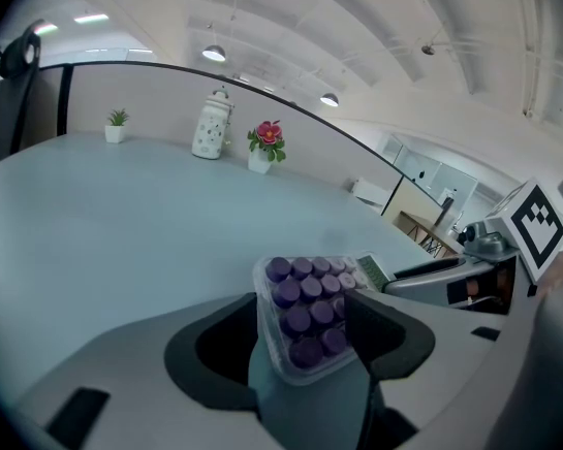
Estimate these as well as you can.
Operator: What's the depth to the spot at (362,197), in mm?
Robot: It's roughly 791 mm from the lens.
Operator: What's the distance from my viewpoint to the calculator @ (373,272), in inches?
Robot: I'd estimate 4.7 in.
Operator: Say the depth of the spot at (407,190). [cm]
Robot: 99.3 cm, roughly.
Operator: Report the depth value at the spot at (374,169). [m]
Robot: Roughly 0.769 m from the viewpoint.
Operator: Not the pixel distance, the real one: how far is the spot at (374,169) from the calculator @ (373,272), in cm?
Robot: It comes to 86.8 cm.
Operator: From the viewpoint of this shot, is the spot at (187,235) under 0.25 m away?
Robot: yes
